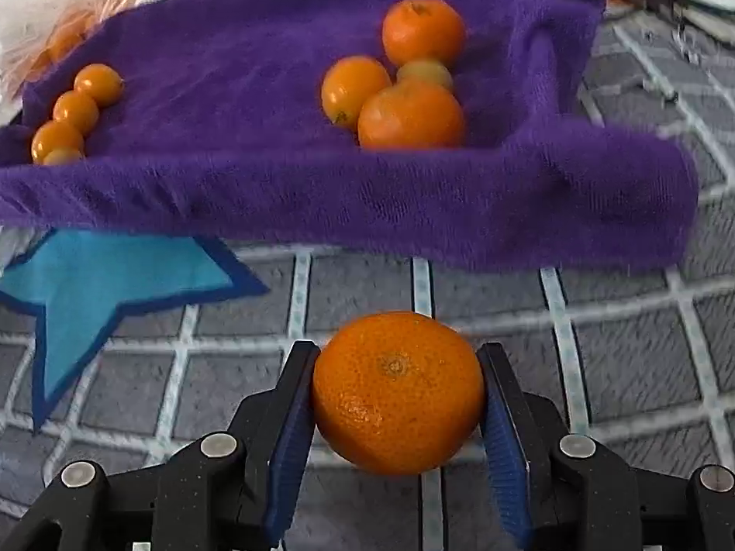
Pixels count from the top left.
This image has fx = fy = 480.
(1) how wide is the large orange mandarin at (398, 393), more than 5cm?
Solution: No.
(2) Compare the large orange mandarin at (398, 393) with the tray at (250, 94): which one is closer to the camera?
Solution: The large orange mandarin.
